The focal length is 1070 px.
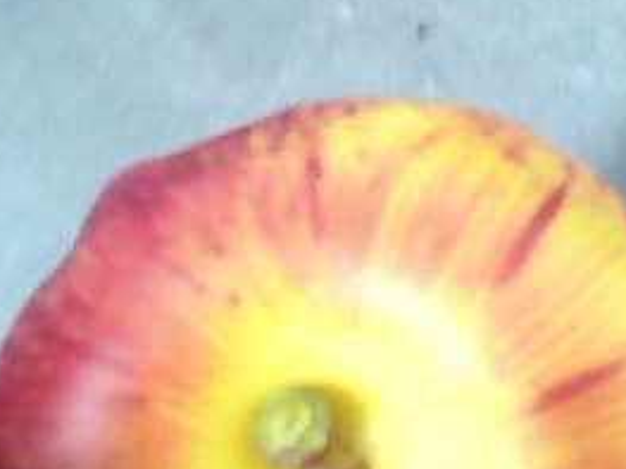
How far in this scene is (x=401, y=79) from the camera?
27.5 cm

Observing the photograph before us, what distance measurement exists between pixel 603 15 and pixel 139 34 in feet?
0.40

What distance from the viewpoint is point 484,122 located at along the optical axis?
0.296 feet

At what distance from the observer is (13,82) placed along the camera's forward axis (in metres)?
0.29

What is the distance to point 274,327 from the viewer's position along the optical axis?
83 mm

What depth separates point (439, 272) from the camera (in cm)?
8.1

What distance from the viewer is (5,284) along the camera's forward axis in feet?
0.94

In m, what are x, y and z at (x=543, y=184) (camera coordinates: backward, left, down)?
(-0.085, -0.019, -0.004)

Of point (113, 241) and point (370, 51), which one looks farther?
point (370, 51)

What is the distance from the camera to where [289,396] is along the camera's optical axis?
0.272ft

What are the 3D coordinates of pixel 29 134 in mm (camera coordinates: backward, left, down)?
(-290, 76, -27)

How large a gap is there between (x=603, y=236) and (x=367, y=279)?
19 mm

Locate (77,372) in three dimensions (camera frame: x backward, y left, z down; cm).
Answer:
(-8.4, 1.8, 1.1)

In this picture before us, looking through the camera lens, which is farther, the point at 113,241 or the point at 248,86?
the point at 248,86

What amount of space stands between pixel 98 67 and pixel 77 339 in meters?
0.21

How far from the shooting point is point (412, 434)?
83mm

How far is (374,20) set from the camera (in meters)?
0.28

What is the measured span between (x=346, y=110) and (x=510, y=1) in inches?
7.63

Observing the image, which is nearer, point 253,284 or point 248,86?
point 253,284

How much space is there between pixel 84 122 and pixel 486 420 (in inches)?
8.81
